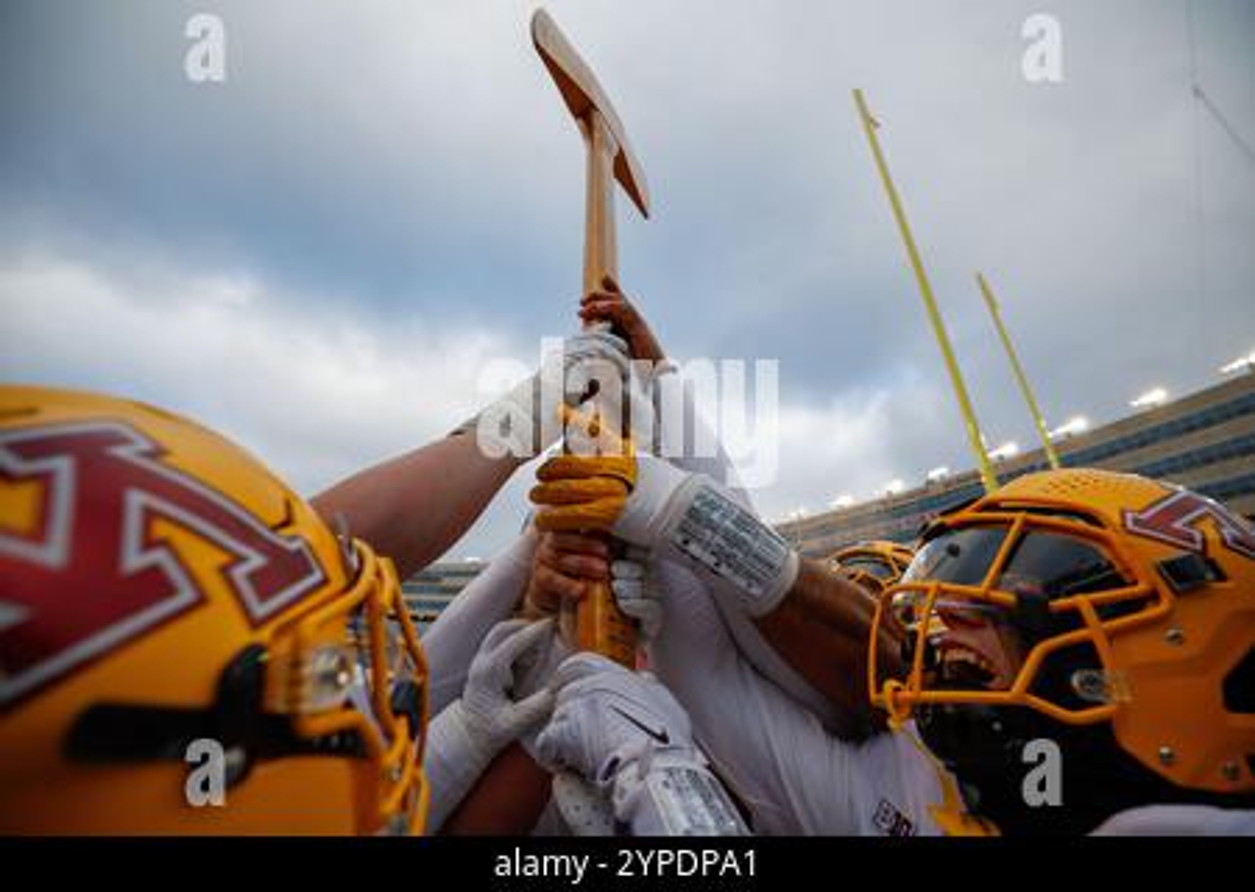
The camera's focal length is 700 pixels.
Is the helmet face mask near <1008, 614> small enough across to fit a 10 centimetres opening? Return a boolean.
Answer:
False
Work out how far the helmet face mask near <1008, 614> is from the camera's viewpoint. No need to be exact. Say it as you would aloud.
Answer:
Fifty-nine centimetres.
